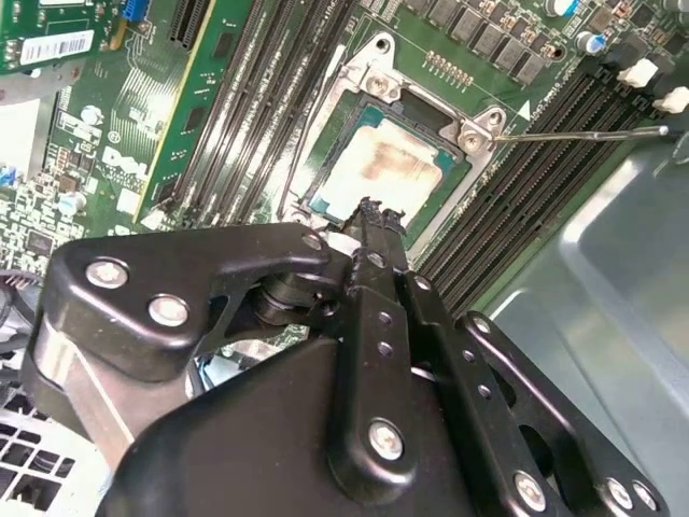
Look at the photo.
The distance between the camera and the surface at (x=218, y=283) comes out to 3 inches.
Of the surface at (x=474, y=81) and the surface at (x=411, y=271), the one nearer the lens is the surface at (x=411, y=271).
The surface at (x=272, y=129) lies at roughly 7 inches from the camera.
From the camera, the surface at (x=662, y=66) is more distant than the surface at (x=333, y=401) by 4 inches.
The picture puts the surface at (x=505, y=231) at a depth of 8 inches.
